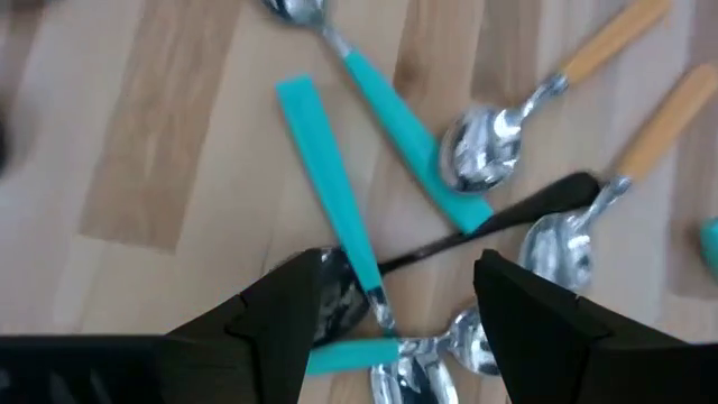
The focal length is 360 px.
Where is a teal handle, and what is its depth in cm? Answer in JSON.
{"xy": [467, 209], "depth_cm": 18.6}
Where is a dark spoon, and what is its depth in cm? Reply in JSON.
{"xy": [569, 194], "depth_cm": 19.7}
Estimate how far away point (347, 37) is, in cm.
19.3
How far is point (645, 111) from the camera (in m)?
0.21
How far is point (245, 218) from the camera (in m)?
0.18
